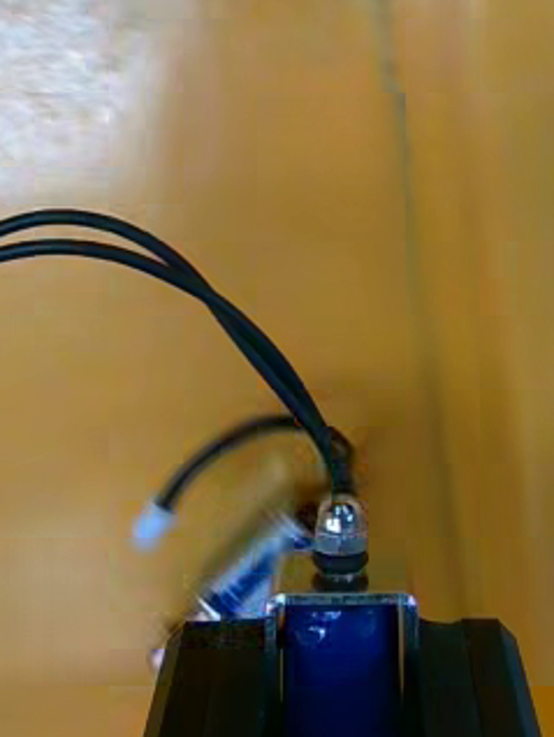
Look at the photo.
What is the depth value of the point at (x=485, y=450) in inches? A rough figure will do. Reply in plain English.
It's roughly 7 in from the lens.

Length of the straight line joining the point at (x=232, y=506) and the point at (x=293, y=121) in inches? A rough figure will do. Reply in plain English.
They're about 3 in apart.

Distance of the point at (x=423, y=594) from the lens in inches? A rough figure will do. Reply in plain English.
Estimated at 9 in.

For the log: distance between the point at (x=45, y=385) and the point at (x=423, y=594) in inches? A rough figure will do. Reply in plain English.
Roughly 4 in.

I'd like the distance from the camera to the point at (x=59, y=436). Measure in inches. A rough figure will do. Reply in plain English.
About 8 in from the camera.

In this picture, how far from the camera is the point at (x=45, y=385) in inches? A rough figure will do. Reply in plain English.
Looks like 8 in.

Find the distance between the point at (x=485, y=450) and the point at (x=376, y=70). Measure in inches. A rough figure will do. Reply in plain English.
About 3 in, straight-line.

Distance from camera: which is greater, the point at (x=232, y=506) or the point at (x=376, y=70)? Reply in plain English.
It would be the point at (x=232, y=506).

